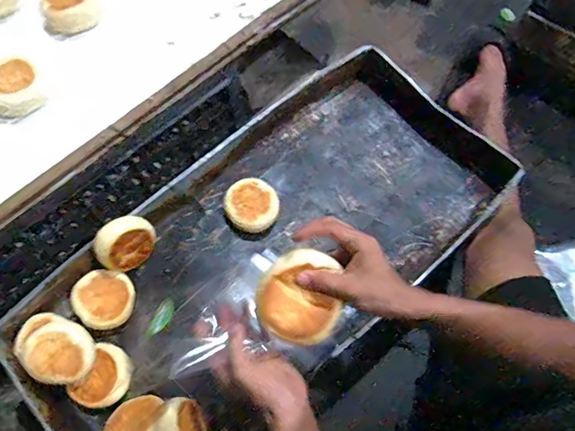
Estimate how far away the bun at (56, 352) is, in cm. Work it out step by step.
Opposite edges: (18, 357), (95, 357)
Real size ≈ 11.7 cm
Apparent size = 95 - 18 = 77 px
Focal length ≈ 400 px
Distance from the camera = focal length * real size / apparent size = 400 * 11.7 / 77 = 60.8 cm
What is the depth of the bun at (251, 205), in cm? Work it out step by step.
Opposite edges: (223, 205), (280, 205)
Real size ≈ 9.9 cm
Apparent size = 280 - 223 = 57 px
Distance from the camera = focal length * real size / apparent size = 400 * 9.9 / 57 = 69.5 cm
